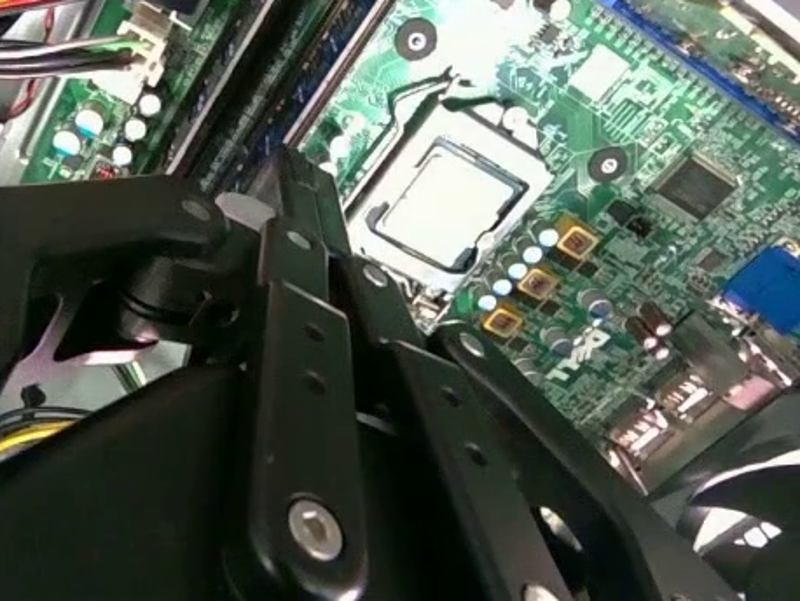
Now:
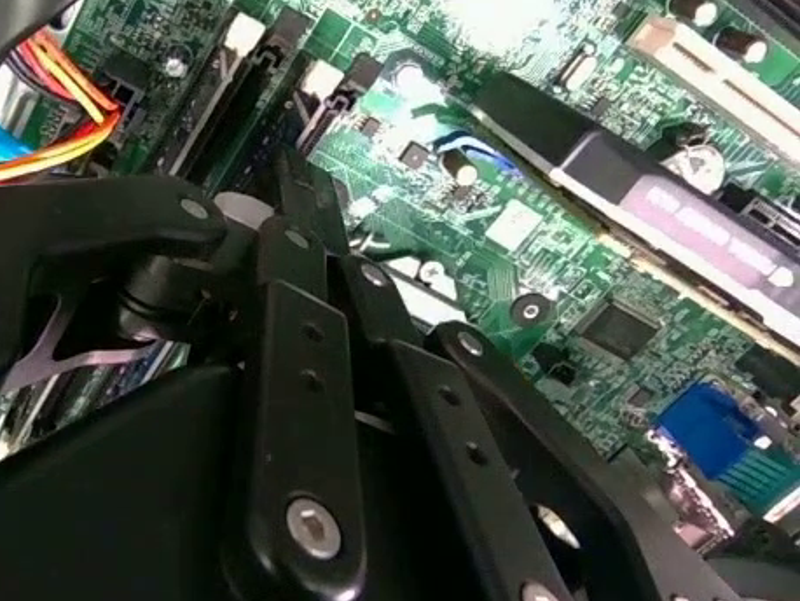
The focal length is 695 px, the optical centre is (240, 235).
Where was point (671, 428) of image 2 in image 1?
[741, 291]
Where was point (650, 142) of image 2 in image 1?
out of view
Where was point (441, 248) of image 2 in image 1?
[524, 96]
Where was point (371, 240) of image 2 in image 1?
[456, 84]
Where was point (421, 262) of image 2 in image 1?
[505, 109]
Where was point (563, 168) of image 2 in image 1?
out of view
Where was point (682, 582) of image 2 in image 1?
on the gripper
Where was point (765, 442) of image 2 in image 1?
out of view
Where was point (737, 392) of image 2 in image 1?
out of view
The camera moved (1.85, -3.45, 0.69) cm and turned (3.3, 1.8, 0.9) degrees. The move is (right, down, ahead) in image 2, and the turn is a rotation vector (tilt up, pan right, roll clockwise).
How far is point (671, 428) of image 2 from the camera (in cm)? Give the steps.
Match in image 1: (741, 291)
Lens distortion: small
Without the rotation = (741, 291) rotated by (-3.3, -1.8, -0.9) degrees = (712, 322)
Disparity in y = 322 - 428 = -106 px
Pixels from centre = 322 - 235 = 87 px
Depth = (focal length * move down - pixels from centre * move ahead) / disparity = (695 * (-3.45) - 87 * 0.69) / (-106) = (-2397.75 - 60.03) / (-106) = -2457.78 / (-106) = 23.2 cm
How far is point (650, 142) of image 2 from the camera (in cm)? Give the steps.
Match in image 1: out of view, so can't triangulate
Depth ~ 18.9 cm
